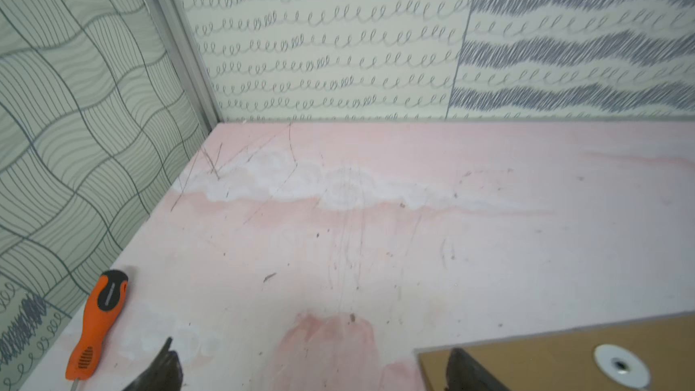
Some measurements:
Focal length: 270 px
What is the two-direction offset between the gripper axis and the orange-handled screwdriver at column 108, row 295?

left by 17.9 centimetres, down by 7.9 centimetres

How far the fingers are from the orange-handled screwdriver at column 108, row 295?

22.8 centimetres

